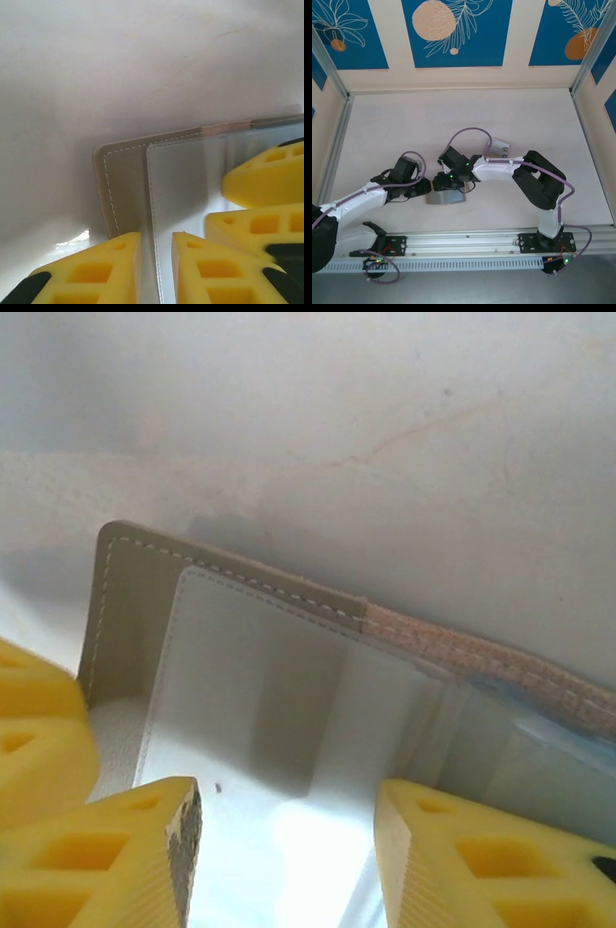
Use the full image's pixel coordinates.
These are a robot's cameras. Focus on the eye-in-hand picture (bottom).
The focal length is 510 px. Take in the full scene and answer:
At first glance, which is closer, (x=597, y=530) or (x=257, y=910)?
(x=597, y=530)

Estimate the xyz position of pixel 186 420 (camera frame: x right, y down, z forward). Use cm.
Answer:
(-2.7, -4.4, 11.0)

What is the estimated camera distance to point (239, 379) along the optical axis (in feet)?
0.332

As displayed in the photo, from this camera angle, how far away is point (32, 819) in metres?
0.079

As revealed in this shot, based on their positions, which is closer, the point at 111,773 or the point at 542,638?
the point at 542,638

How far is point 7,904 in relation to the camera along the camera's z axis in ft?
0.184

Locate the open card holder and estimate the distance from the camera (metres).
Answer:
(246, 684), 0.104 metres

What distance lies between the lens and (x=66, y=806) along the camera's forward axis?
87 mm

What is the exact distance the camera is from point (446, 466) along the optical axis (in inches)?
3.33

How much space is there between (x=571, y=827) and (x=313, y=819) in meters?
0.048

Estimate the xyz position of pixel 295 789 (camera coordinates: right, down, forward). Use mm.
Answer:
(-3, 35, 105)

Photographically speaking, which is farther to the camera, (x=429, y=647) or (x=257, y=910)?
(x=257, y=910)

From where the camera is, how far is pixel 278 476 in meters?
0.101

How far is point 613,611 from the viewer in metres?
0.077

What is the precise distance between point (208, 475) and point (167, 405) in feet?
0.064

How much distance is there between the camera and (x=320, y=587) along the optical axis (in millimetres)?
95

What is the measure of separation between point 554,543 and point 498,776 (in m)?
0.039
